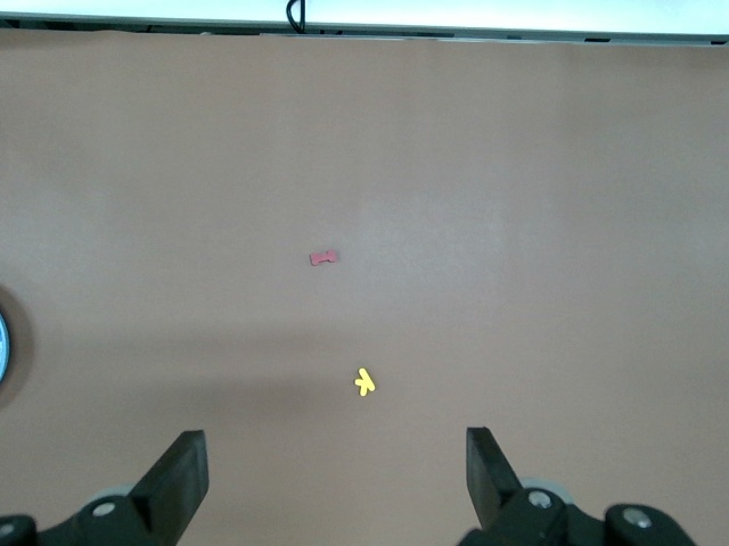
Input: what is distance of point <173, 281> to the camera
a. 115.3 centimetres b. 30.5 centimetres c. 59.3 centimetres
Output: c.
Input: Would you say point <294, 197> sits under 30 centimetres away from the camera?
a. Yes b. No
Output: b.
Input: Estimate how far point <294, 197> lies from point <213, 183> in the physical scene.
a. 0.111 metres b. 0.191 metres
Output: a.
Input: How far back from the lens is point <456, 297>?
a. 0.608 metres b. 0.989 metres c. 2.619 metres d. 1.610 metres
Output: a.
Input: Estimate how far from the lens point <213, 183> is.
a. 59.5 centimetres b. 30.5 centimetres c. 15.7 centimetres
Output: a.
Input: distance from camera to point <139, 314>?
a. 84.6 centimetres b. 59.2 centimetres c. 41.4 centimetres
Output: b.
